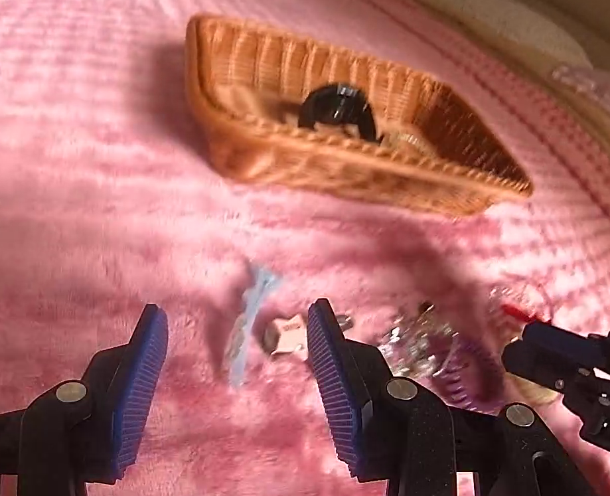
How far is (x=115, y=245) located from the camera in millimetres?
190

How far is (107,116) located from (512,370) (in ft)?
1.014

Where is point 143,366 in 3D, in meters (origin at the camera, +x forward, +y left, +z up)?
(0.092, 0.039, -0.030)

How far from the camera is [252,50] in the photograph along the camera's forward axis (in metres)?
0.339

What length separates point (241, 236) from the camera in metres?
0.230

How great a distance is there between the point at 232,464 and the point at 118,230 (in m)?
0.130

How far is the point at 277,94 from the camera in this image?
36.0 cm

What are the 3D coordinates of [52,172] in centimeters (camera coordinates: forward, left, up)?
(20.3, 14.7, 4.2)

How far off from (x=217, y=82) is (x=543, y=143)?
67.6 cm

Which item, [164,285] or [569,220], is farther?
[569,220]

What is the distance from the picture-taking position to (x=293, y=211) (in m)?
0.264

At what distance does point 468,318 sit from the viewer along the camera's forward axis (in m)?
0.258

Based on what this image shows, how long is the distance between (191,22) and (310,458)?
12.21 inches

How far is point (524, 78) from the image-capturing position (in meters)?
0.915

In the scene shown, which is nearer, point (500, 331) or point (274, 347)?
point (274, 347)

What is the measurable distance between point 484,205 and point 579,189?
452mm

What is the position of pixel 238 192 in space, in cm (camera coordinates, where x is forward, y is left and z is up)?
(25.5, 4.2, 3.5)

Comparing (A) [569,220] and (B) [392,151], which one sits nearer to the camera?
(B) [392,151]

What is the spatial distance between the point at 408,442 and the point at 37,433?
7.0cm

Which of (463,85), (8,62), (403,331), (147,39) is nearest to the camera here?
(403,331)

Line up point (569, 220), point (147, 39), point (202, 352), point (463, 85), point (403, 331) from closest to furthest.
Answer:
point (202, 352) → point (403, 331) → point (147, 39) → point (569, 220) → point (463, 85)

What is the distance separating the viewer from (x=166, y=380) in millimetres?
156

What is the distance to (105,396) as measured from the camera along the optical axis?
7.6cm
